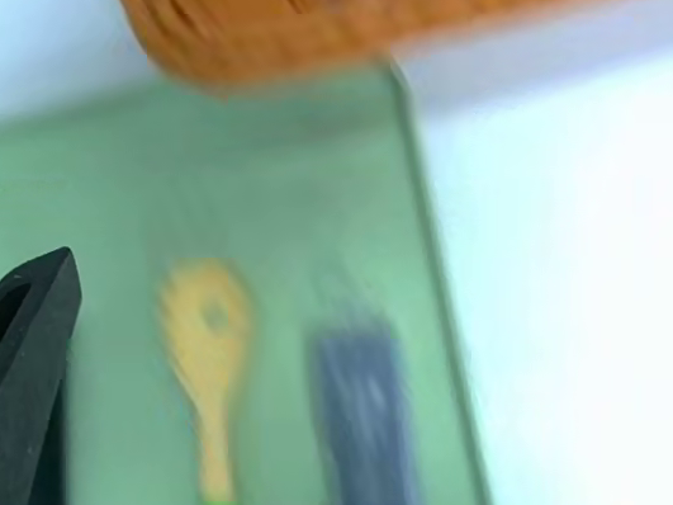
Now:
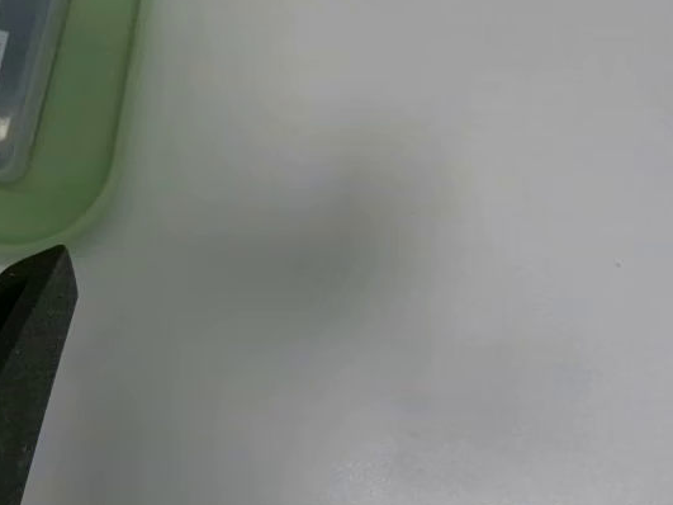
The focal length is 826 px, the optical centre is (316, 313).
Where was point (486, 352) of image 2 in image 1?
out of view
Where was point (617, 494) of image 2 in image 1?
out of view
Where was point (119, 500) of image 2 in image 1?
out of view
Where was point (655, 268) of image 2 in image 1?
out of view
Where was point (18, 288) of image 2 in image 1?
on the gripper
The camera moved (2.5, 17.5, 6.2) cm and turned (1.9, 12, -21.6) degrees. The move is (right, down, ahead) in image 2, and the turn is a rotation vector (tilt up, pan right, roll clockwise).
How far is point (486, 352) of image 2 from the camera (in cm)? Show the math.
In image 1: out of view, so can't triangulate
Depth: about 27.0 cm
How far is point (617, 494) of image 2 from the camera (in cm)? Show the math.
In image 1: out of view, so can't triangulate
Depth: about 26.9 cm
